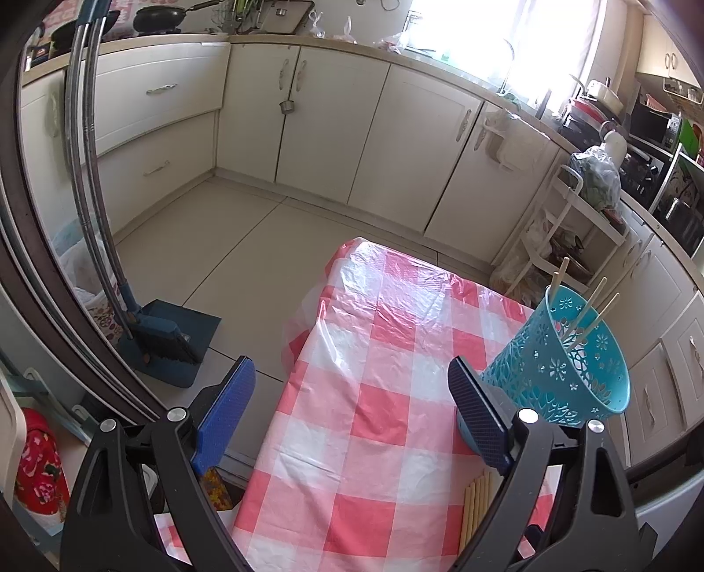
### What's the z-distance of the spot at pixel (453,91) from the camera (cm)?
75.4

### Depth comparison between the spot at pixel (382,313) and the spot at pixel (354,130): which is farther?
spot at pixel (354,130)

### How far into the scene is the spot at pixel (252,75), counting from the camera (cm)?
84.8

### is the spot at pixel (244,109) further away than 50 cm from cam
yes

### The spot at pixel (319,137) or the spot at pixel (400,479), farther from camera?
spot at pixel (319,137)

